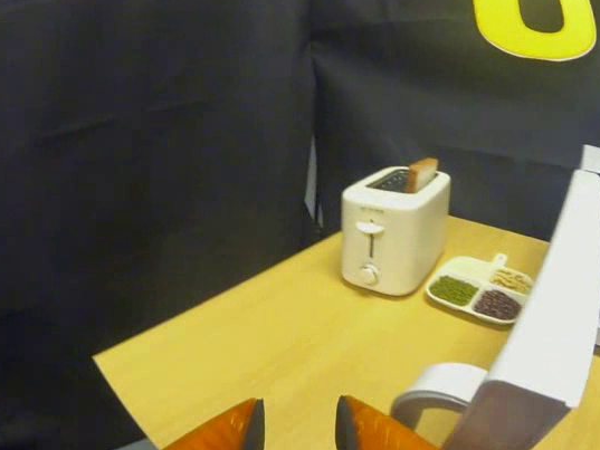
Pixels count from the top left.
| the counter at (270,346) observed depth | 430 millimetres |
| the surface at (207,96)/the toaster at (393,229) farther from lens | the surface at (207,96) |
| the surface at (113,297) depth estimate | 742 millimetres |
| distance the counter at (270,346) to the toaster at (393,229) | 234 millimetres |
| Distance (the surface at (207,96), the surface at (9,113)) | 442 millimetres |
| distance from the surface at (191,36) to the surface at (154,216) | 479 millimetres |
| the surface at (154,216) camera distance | 772 millimetres |
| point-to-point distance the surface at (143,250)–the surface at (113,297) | 144 millimetres |
